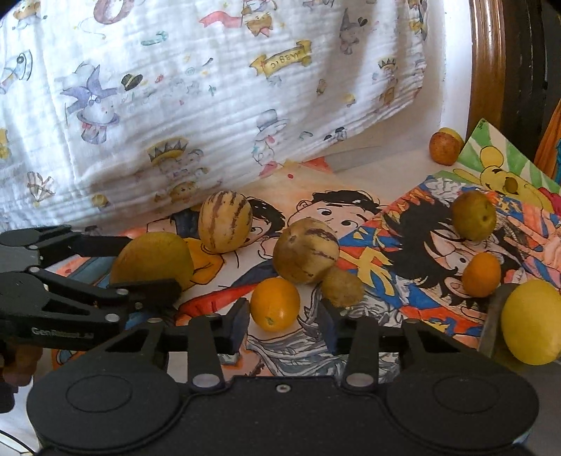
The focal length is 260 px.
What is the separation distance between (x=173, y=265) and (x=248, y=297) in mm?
60

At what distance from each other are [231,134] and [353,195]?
16.5 centimetres

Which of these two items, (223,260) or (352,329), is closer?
(352,329)

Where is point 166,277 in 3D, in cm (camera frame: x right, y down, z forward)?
(-8.2, 2.5, 17.0)

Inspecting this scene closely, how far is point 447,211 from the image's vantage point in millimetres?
277

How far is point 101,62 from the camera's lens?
5.23 inches

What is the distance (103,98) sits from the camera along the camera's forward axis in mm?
151

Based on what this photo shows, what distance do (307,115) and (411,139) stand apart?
0.273m

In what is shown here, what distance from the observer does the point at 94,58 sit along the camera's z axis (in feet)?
0.417

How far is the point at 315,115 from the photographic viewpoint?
0.278 meters

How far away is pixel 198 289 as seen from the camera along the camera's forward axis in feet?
0.658

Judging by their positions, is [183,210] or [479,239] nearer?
[479,239]

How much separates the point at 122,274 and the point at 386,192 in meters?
0.304

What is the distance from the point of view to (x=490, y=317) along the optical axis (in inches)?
5.57

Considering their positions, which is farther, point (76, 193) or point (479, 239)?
point (479, 239)

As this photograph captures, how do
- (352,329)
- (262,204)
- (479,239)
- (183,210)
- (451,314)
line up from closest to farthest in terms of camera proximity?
1. (352,329)
2. (451,314)
3. (479,239)
4. (183,210)
5. (262,204)

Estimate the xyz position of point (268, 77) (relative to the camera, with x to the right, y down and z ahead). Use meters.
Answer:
(-0.015, -0.157, 0.216)

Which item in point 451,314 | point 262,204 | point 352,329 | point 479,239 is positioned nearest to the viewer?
point 352,329

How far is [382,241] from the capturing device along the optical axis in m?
0.238

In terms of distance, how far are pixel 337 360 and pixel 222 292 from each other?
0.102 meters

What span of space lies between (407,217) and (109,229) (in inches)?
12.38

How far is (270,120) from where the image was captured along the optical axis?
0.800ft

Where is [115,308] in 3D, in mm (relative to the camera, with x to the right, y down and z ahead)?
(-88, 35, 114)
